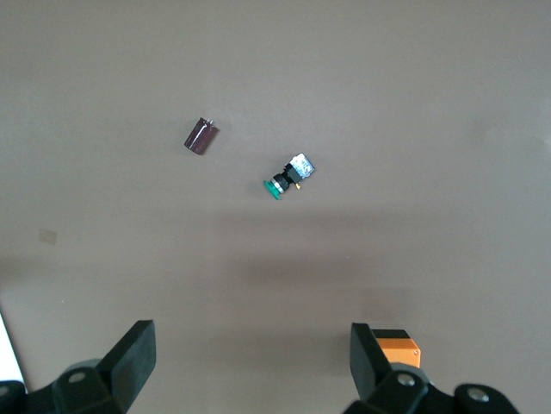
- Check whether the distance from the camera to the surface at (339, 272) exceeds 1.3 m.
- no
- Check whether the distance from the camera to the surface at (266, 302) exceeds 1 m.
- no
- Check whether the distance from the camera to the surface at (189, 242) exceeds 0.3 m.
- yes
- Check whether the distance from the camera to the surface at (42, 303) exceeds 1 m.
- no
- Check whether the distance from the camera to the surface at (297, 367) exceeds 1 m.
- no
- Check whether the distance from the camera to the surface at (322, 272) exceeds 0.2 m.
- yes
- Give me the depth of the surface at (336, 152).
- I'd estimate 0.534 m.
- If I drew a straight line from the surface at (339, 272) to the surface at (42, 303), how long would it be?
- About 0.520 m.
